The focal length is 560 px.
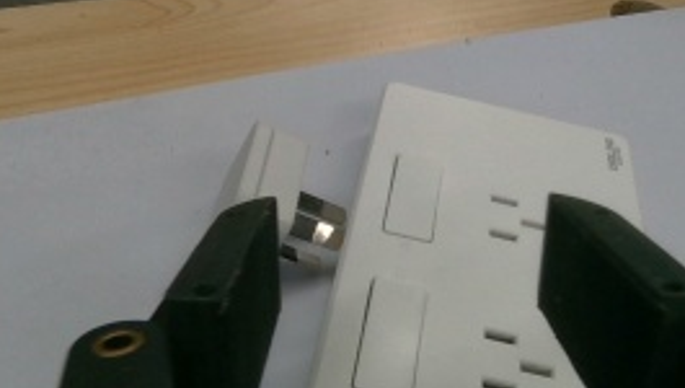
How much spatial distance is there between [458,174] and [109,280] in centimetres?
10.6

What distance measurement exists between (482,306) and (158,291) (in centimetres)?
9.0

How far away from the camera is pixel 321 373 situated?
0.12m

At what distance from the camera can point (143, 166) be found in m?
0.19

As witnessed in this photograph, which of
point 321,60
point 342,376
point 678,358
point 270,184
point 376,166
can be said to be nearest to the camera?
point 678,358

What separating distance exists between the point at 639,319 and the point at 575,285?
0.02 metres

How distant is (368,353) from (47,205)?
11.2 cm

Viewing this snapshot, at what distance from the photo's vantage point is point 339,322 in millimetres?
133

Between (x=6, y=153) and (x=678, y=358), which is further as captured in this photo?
(x=6, y=153)

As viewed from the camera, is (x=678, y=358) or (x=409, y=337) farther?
(x=409, y=337)

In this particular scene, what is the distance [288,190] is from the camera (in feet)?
0.48

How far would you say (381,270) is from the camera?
14.3 cm

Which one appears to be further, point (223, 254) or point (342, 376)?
point (342, 376)

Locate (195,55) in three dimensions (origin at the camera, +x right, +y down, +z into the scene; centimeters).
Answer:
(-6.7, -6.3, 26.0)

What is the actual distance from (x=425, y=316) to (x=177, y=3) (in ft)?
0.71

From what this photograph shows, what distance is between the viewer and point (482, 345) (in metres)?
0.13

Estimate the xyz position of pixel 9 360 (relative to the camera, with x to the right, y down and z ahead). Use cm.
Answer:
(-8.5, 4.3, 14.3)

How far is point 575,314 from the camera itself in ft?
0.29

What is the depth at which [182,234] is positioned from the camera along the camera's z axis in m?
0.17

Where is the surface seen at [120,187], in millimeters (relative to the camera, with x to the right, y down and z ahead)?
(-71, -2, 181)

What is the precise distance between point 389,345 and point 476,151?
0.07m

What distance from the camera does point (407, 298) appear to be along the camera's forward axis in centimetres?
13.8

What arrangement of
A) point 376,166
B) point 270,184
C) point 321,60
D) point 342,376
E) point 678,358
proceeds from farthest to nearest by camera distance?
point 321,60
point 376,166
point 270,184
point 342,376
point 678,358
